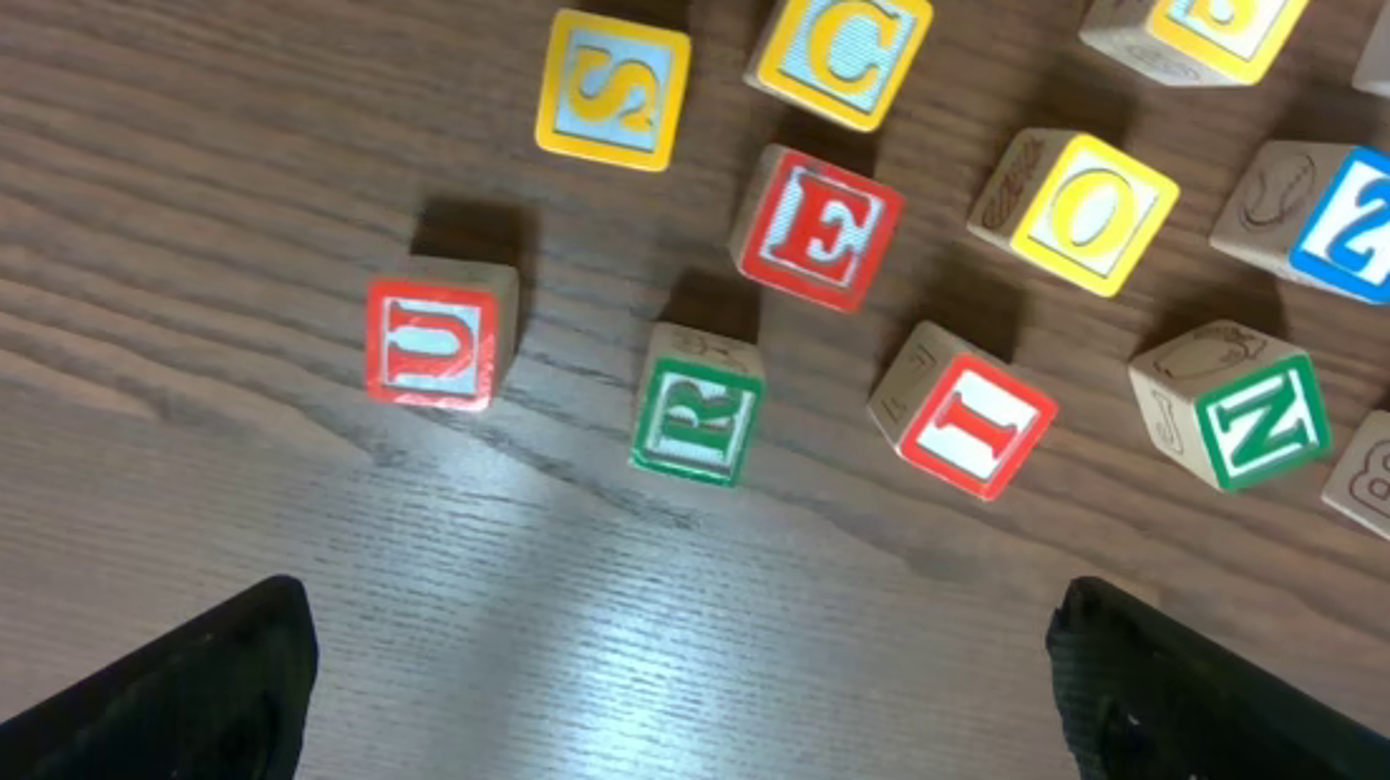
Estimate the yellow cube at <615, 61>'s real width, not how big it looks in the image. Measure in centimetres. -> 3.0 cm
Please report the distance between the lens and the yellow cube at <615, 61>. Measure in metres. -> 0.175 m
